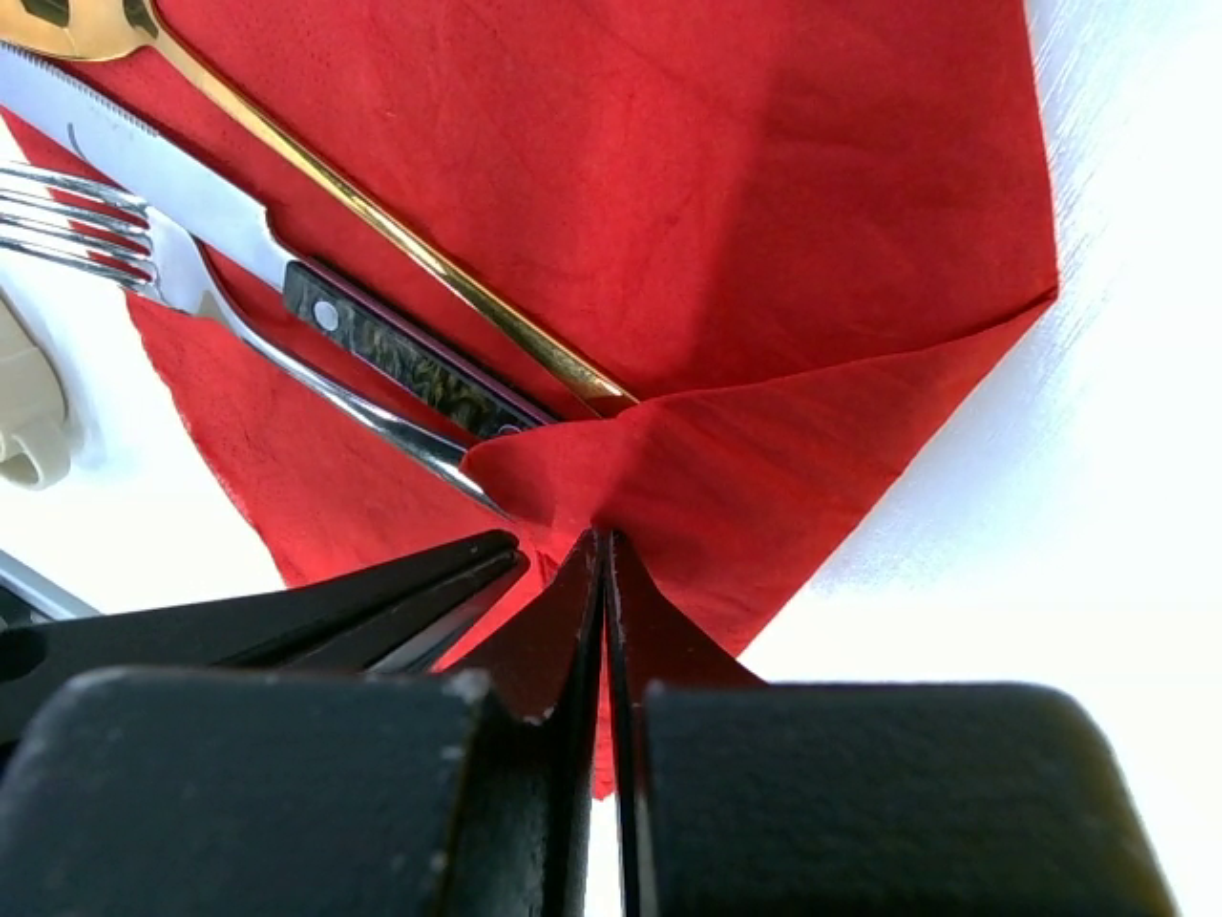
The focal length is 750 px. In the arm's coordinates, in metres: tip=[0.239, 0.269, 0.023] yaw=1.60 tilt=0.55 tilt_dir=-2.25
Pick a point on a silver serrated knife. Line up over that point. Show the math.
Silver serrated knife: at (41, 94)
Where the gripper would land: (618, 524)
Gap right in the image: about -0.131 m
Gap up in the image: about 0.077 m
Image right, in the arm's axes = (cos(yaw), sin(yaw)) = (cos(1.60), sin(1.60)) = (-0.029, 1.000)
Image up, in the arm's axes = (-sin(yaw), cos(yaw)) = (-1.000, -0.029)
Move = gap right * image right + gap up * image up = -0.131 * (-0.029, 1.000) + 0.077 * (-1.000, -0.029) = (-0.073, -0.133) m
Goal = tip + move = (0.239, 0.269) + (-0.073, -0.133) = (0.166, 0.136) m
Distance to move = sqrt((-0.073)^2 + (-0.133)^2) = 0.152 m
Lined up before the move (within 0.02 m)? 0.152 >= 0.02, so no
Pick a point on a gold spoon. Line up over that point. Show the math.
Gold spoon: at (73, 29)
Where the gripper would land: (618, 524)
Gap right in the image: about -0.104 m
Gap up in the image: about 0.089 m
Image right, in the arm's axes = (cos(yaw), sin(yaw)) = (cos(1.60), sin(1.60)) = (-0.029, 1.000)
Image up, in the arm's axes = (-sin(yaw), cos(yaw)) = (-1.000, -0.029)
Move = gap right * image right + gap up * image up = -0.104 * (-0.029, 1.000) + 0.089 * (-1.000, -0.029) = (-0.086, -0.107) m
Goal = tip + move = (0.239, 0.269) + (-0.086, -0.107) = (0.153, 0.162) m
Distance to move = sqrt((-0.086)^2 + (-0.107)^2) = 0.137 m
Lined up before the move (within 0.02 m)? 0.137 >= 0.02, so no
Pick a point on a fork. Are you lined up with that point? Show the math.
Fork: at (107, 234)
Where the gripper would land: (618, 524)
Gap right in the image: about -0.126 m
Gap up in the image: about 0.049 m
Image right, in the arm's axes = (cos(yaw), sin(yaw)) = (cos(1.60), sin(1.60)) = (-0.029, 1.000)
Image up, in the arm's axes = (-sin(yaw), cos(yaw)) = (-1.000, -0.029)
Move = gap right * image right + gap up * image up = -0.126 * (-0.029, 1.000) + 0.049 * (-1.000, -0.029) = (-0.045, -0.127) m
Goal = tip + move = (0.239, 0.269) + (-0.045, -0.127) = (0.194, 0.142) m
Distance to move = sqrt((-0.045)^2 + (-0.127)^2) = 0.135 m
Lined up (within 0.02 m)? 0.135 >= 0.02, so no
